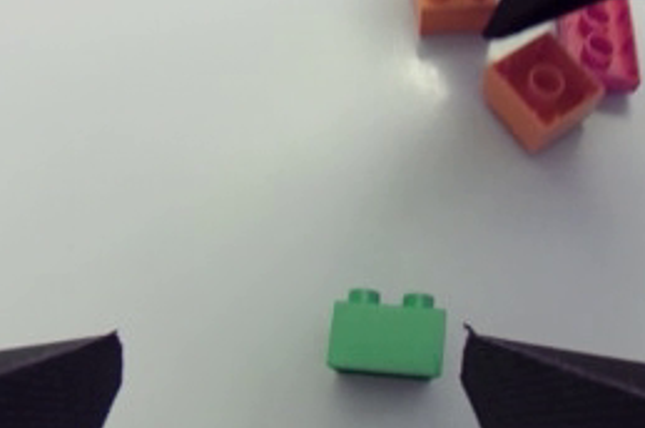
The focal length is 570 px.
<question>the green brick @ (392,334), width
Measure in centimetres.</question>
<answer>1.9</answer>
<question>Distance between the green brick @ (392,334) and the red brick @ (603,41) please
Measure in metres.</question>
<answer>0.146</answer>
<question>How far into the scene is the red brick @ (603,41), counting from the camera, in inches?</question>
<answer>7.6</answer>
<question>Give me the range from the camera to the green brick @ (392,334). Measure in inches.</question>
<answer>5.9</answer>
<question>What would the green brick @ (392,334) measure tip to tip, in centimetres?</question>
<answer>3.2</answer>
